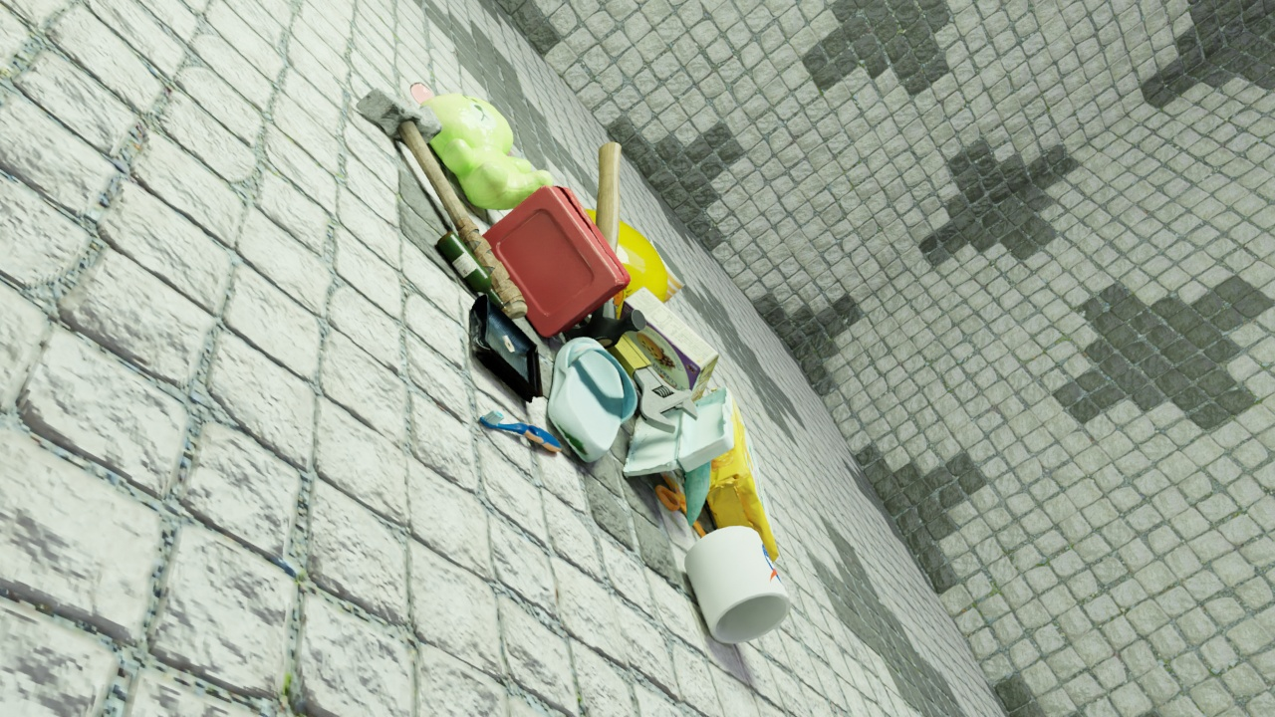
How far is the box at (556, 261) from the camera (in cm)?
113.6
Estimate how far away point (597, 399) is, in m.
1.008
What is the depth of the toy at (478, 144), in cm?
123.0
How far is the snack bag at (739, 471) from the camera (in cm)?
125.9
